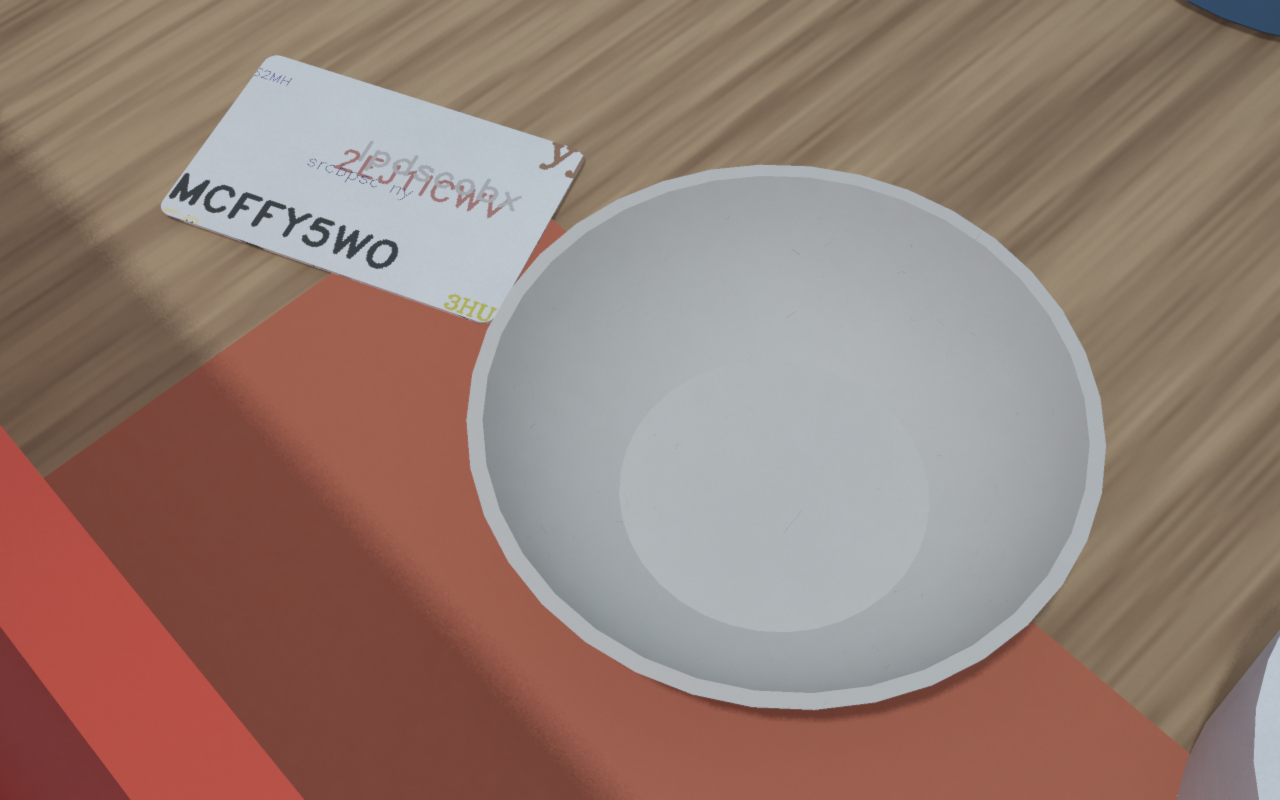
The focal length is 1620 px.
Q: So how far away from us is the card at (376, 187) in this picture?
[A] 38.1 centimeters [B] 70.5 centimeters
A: A
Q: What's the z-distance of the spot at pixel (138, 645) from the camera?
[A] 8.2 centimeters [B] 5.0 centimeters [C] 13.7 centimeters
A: C
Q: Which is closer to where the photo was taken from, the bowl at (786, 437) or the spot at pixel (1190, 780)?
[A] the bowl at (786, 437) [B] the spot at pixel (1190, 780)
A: B
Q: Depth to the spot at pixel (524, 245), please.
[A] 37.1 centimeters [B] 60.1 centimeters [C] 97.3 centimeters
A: A
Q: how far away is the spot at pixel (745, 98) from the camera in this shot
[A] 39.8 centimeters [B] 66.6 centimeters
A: A
